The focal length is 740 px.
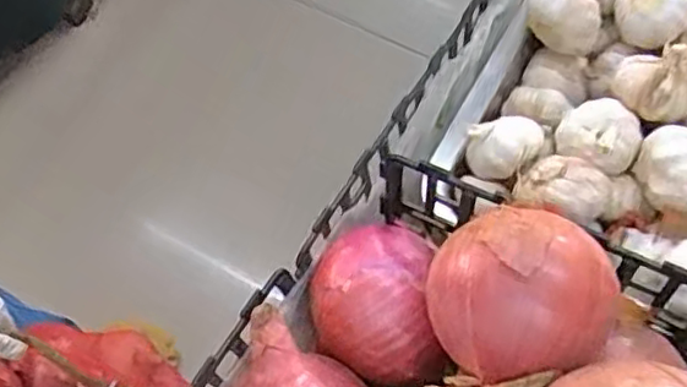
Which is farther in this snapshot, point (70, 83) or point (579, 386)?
point (70, 83)

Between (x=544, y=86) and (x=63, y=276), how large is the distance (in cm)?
128.2

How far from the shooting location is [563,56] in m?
0.509

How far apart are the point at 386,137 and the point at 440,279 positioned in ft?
0.424

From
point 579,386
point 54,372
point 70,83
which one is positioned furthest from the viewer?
point 70,83

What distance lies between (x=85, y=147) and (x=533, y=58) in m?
1.192

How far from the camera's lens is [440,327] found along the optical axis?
35.6 centimetres

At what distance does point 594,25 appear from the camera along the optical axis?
1.596 feet

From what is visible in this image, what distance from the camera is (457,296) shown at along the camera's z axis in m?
0.342

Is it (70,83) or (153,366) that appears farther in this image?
(70,83)

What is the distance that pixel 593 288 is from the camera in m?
0.339

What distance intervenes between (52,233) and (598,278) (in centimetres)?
138.7

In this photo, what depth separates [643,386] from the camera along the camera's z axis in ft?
0.975

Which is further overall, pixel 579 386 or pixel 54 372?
pixel 54 372

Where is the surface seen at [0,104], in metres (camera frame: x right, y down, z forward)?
(-0.669, -0.173, 1.431)

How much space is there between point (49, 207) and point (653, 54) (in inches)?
51.99

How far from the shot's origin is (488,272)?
330 mm

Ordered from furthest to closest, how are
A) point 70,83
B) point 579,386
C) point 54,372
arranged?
point 70,83 > point 54,372 > point 579,386

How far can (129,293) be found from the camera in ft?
5.115

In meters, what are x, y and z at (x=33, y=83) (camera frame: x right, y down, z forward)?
(-0.606, -0.214, 1.437)

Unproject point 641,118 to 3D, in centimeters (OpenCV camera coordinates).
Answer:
(18.0, -4.6, 45.4)

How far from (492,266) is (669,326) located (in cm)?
13.4

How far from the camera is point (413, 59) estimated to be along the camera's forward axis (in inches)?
57.51
